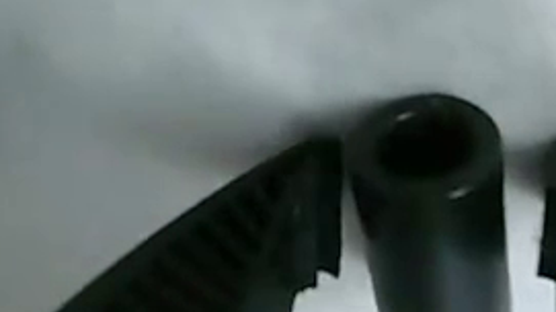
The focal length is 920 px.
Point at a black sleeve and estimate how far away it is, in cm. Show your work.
Position in the image: (433, 261)
Edges: (368, 252), (504, 222)
Apparent size = sqrt((504 - 368)^2 + (252 - 222)^2) = 139 px
Actual size ≈ 1.8 cm
Depth = focal length * actual size / apparent size = 920 * 1.8 / 139 = 11.9 cm
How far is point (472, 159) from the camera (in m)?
0.117
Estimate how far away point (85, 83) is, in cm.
11.3
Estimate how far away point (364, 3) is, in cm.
10.7
